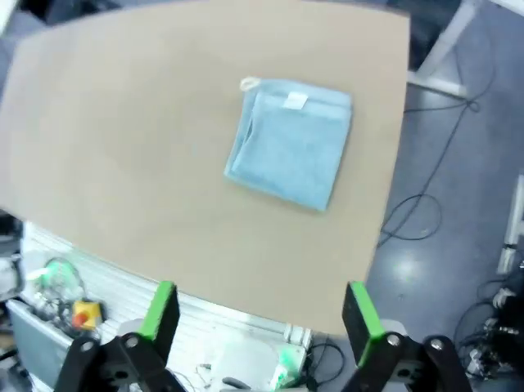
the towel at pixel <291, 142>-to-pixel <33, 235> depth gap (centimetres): 39.3
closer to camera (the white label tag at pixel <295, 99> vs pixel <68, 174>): white label tag at pixel <295, 99>
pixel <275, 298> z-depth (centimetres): 51.0
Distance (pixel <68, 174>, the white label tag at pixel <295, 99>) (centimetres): 55.8
